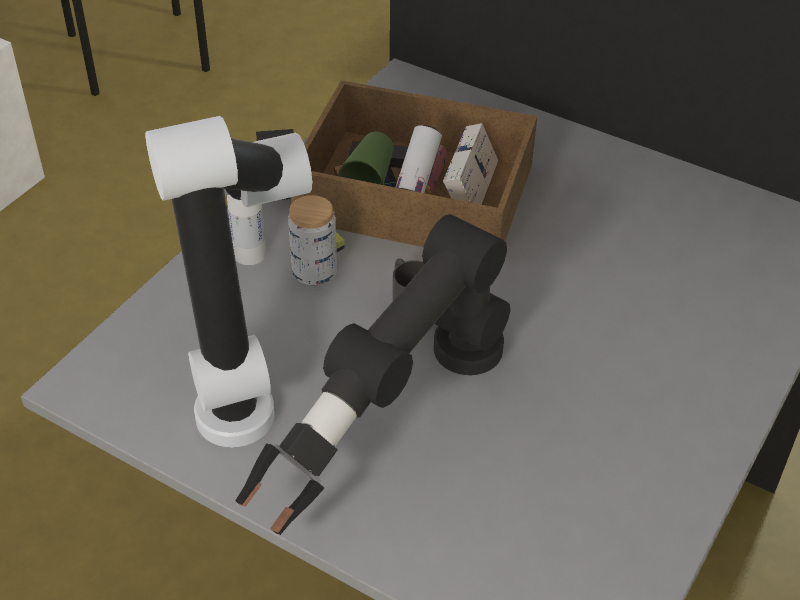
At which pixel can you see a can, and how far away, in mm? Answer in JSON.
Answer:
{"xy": [419, 158], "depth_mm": 2190}

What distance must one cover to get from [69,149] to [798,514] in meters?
2.406

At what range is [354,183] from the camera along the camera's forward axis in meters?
2.175

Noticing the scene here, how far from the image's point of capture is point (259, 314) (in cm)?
210.5

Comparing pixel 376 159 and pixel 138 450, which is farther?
pixel 376 159

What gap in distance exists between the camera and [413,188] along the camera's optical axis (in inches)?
85.73

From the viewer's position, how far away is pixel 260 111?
12.938 feet

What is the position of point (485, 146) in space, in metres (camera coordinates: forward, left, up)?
(2.342, -0.166, 0.299)

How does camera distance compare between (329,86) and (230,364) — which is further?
(329,86)

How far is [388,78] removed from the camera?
8.590ft

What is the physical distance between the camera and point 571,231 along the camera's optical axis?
2269 mm

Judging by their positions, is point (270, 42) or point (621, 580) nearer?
point (621, 580)

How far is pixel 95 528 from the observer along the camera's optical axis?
2787 millimetres

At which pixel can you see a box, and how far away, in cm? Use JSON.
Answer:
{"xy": [471, 166], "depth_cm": 227.3}

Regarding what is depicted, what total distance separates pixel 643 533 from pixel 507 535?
7.99 inches

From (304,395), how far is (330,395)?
266 mm

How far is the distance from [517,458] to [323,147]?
786 mm

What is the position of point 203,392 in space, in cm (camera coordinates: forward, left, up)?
(180.6, 29.5, -13.9)

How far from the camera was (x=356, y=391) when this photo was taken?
1713 mm
